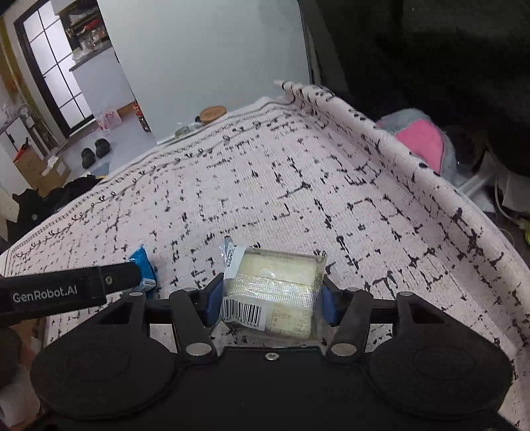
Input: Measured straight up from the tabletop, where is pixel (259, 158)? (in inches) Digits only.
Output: 0.0
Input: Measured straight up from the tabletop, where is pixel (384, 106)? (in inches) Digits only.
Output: 1.3
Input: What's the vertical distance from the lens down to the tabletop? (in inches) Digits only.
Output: 6.4
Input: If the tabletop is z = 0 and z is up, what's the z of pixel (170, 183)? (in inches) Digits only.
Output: 0.0
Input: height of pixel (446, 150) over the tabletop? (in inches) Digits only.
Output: 1.0
